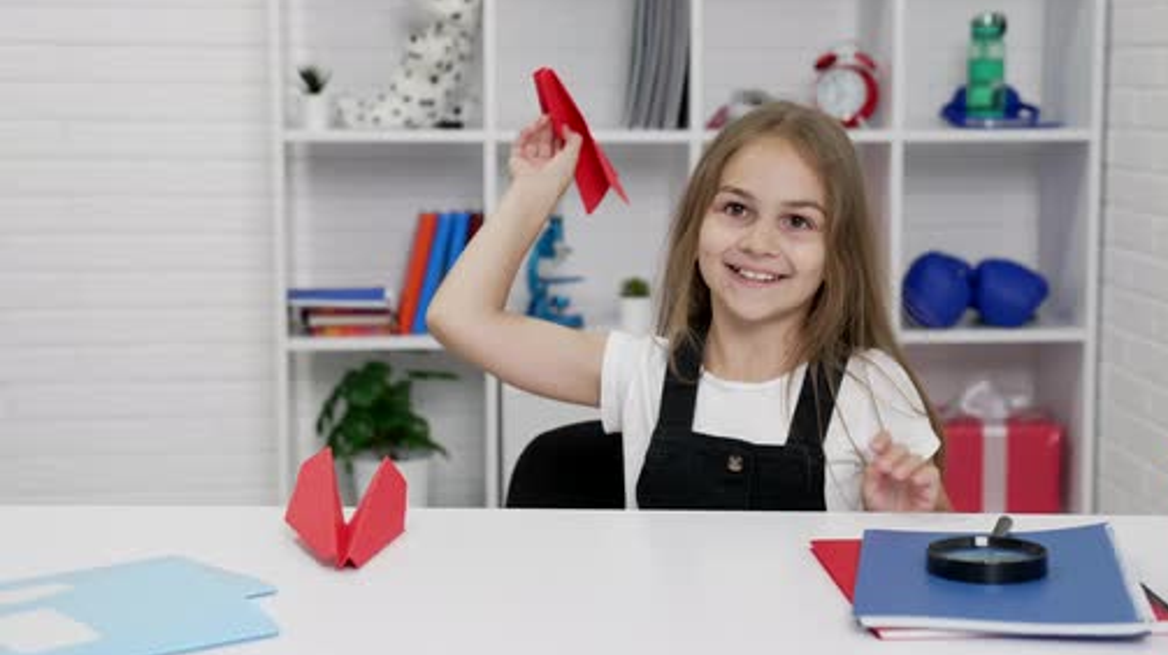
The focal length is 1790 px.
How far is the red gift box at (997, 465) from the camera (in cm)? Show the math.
Edge pixels: (944, 464), (1066, 464)
Actual span ≈ 27.8 cm
Span in pixels = 1066 − 944 = 122 px
Distance from the camera = focal length × actual span / span in pixels = 1790 × 27.8 / 122 = 407.9 cm
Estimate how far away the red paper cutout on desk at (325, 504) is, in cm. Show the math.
Edge pixels: (285, 509), (407, 509)
Actual span ≈ 12.3 cm
Span in pixels = 407 − 285 = 122 px
Distance from the camera = focal length × actual span / span in pixels = 1790 × 12.3 / 122 = 180.5 cm
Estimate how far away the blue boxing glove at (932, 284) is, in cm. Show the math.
Edge pixels: (936, 250), (936, 328)
Actual span ≈ 17.3 cm
Span in pixels = 328 − 250 = 78 px
Distance from the camera = focal length × actual span / span in pixels = 1790 × 17.3 / 78 = 397.0 cm
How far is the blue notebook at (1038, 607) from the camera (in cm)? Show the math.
Edge pixels: (853, 589), (1141, 589)
Actual span ≈ 25.6 cm
Span in pixels = 1141 − 853 = 288 px
Distance from the camera = focal length × actual span / span in pixels = 1790 × 25.6 / 288 = 159.1 cm
